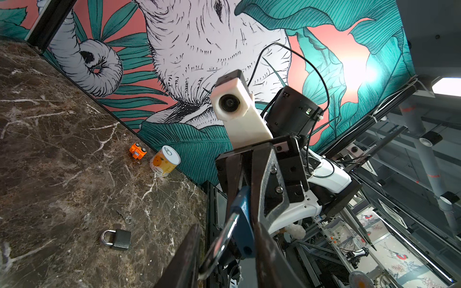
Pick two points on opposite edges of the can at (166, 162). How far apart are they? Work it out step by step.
Physical span ~ 7.0 cm
Opposite edges: (156, 153), (173, 169)
Apparent span = sqrt((173 - 156)**2 + (169 - 153)**2) = 23 px
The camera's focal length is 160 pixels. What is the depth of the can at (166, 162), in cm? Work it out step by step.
Depth = focal length * physical span / apparent span = 160 * 7.0 / 23 = 48.7 cm
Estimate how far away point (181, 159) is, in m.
0.70
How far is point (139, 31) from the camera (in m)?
0.53
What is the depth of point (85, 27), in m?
0.52
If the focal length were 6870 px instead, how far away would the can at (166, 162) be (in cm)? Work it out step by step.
Depth = focal length * physical span / apparent span = 6870 * 7.0 / 23 = 2090.9 cm
